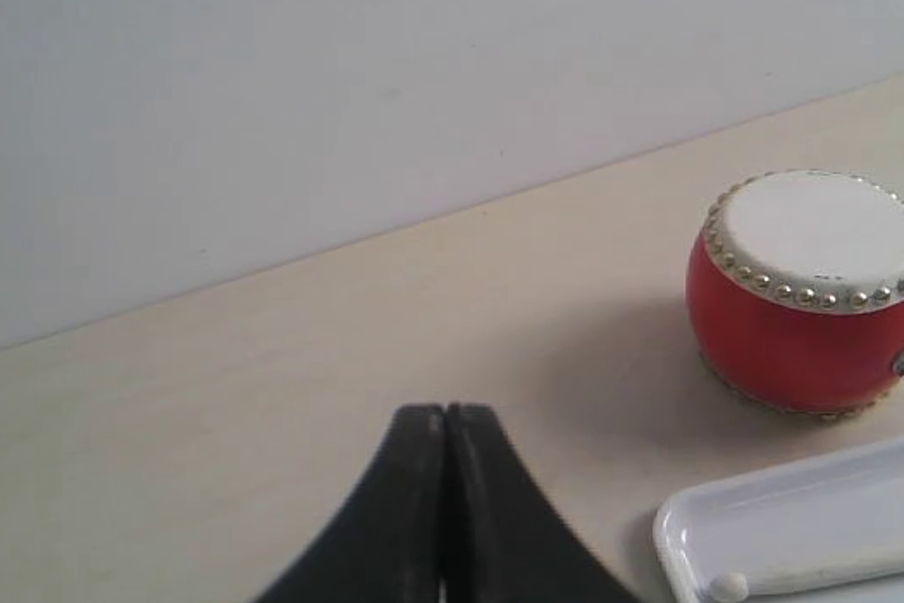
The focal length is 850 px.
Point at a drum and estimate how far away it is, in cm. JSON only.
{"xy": [813, 283], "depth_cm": 45.4}
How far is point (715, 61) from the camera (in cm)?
70.7
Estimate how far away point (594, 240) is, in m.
0.664
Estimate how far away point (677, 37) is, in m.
0.681
